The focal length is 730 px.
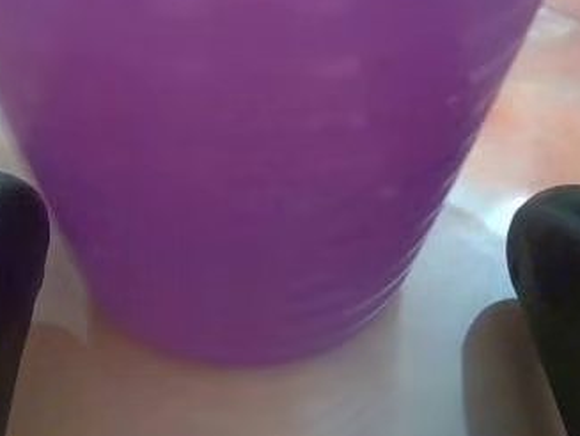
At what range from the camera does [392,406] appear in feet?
0.34

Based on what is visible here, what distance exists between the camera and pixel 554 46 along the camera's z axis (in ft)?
0.56

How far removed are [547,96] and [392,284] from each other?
6.8cm

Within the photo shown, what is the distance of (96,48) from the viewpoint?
62 mm

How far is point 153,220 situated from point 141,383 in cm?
4.2

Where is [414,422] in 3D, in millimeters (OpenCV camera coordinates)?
(17, 28, 102)

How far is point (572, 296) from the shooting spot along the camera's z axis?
0.285 ft

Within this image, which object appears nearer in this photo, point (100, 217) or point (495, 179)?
point (100, 217)

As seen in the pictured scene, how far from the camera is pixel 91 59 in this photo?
6.2 cm

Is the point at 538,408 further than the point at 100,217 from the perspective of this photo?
Yes

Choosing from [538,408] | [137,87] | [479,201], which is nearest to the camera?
[137,87]

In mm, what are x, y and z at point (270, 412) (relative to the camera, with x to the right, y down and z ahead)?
(-3, 27, 103)

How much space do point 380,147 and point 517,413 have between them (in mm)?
51

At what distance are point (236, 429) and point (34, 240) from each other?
3.8 centimetres

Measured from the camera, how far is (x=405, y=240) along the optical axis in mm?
100

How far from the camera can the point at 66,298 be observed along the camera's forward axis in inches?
4.41

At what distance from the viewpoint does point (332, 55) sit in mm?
62

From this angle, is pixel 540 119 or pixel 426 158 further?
pixel 540 119

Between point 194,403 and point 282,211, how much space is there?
4.4cm

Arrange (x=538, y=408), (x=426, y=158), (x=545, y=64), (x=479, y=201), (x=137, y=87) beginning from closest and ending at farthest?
(x=137, y=87) → (x=426, y=158) → (x=538, y=408) → (x=479, y=201) → (x=545, y=64)

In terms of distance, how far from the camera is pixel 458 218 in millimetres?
128

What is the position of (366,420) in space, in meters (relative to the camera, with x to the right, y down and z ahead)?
(0.010, 0.028, 0.102)

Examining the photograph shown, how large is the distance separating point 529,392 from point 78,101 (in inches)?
3.00
